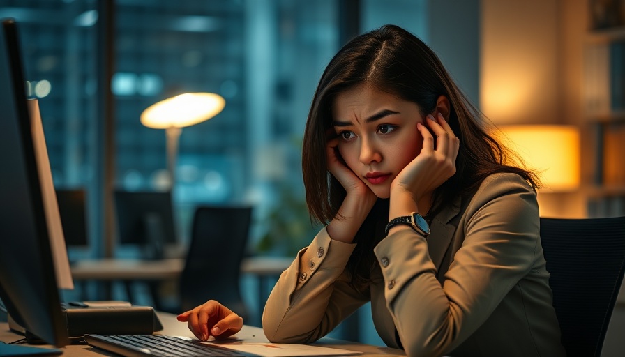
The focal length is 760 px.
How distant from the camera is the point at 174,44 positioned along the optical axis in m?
4.95

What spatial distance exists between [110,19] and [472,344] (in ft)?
13.2

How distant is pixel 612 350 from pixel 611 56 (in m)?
1.89

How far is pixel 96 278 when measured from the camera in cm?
396

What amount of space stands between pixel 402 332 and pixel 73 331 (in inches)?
23.1

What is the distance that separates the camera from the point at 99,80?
482 centimetres

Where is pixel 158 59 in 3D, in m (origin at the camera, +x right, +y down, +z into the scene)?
(-0.99, -0.77, 4.92)

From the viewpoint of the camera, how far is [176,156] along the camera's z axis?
16.0ft

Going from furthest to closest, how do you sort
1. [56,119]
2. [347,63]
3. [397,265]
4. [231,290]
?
[56,119]
[231,290]
[347,63]
[397,265]

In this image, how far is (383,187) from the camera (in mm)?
1453

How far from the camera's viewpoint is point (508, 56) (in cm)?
444

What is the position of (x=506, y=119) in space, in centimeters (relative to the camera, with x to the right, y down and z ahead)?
(113, -34, 443)

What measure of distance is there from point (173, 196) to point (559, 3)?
8.63 ft

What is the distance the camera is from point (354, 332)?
5.25 meters

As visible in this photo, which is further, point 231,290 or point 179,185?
point 179,185

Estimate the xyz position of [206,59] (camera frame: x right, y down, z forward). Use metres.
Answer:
(-0.69, -0.78, 5.01)

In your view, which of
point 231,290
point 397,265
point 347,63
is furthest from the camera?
point 231,290

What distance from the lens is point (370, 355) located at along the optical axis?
1211mm

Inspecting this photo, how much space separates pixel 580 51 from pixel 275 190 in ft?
6.86

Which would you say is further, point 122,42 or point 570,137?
point 122,42

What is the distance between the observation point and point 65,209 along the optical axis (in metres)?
3.96

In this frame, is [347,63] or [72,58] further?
[72,58]

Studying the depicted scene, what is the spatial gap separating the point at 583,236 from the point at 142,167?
12.5 ft
